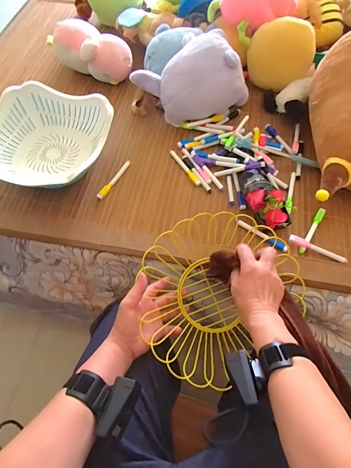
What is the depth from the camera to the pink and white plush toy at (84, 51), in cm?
76.3
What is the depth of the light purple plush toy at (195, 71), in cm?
68.3
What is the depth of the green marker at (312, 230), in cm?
56.9
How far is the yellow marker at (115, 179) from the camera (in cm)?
63.2
